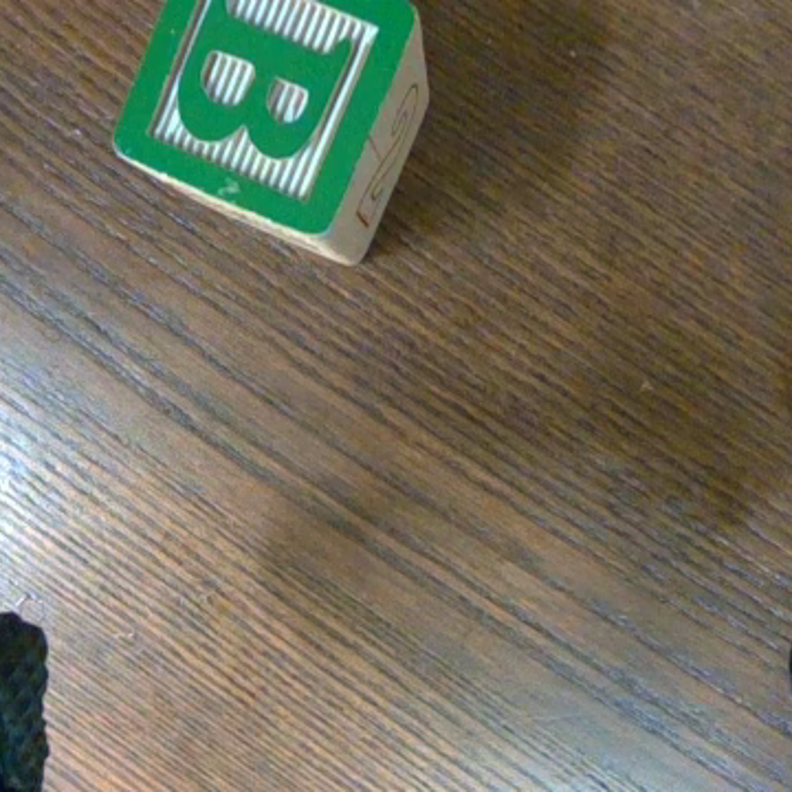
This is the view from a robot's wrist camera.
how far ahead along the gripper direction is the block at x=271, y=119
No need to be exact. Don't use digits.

three centimetres

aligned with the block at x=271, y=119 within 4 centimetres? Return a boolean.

false

